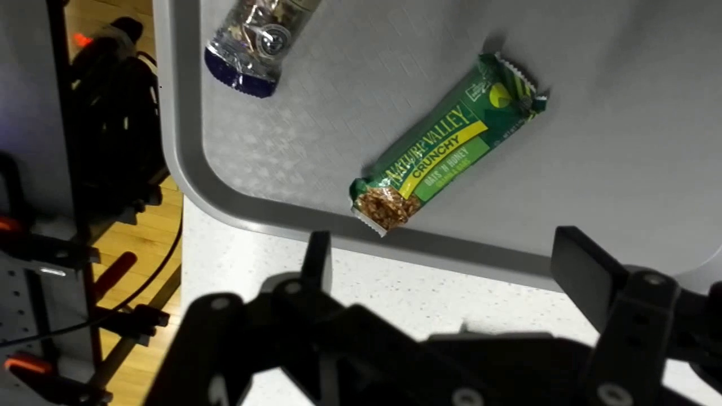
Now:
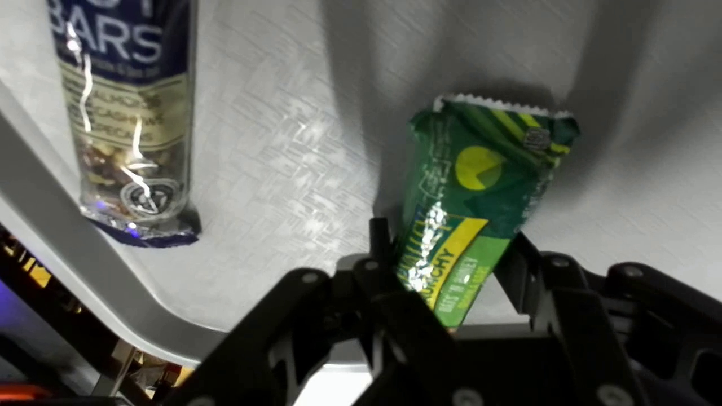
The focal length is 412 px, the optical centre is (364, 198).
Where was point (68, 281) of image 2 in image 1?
[164, 93]
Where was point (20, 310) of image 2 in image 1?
[52, 137]
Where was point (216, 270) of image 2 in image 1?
[264, 129]
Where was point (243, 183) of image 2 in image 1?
[323, 61]
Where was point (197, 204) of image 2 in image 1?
[283, 68]
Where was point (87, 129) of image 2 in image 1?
out of view
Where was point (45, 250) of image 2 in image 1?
[168, 59]
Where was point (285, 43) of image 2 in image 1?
out of view
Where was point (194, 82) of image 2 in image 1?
out of view
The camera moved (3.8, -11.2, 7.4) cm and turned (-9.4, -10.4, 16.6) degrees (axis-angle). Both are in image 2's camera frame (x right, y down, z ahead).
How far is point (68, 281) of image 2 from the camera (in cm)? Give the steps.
Match in image 1: (164, 93)
Lens distortion: small
With the camera's turn undone = (164, 93) rotated by (9.4, 10.4, -16.6) degrees = (213, 80)
Parallax in y = 80 − 281 = -201 px
Pixels from centre = 80 − 198 = -118 px
Depth = (focal length × move down − pixels from centre × move ahead) ÷ parallax = (412 × (-11.2) − (-118) × 7.4) ÷ (-201) = (-4614.4 − (-873.2)) ÷ (-201) = -3741.2 ÷ (-201) = 18.6 cm
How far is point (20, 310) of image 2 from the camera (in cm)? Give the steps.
Match in image 1: (52, 137)
Lens distortion: small
With the camera's turn undone = (52, 137) rotated by (9.4, 10.4, -16.6) degrees = (138, 152)
Parallax in y = 152 − 310 = -158 px
Pixels from centre = 152 − 198 = -46 px
Depth = (focal length × move down − pixels from centre × move ahead) ÷ parallax = (412 × (-11.2) − (-46) × 7.4) ÷ (-158) = (-4614.4 − (-340.4)) ÷ (-158) = -4274 ÷ (-158) = 27.1 cm
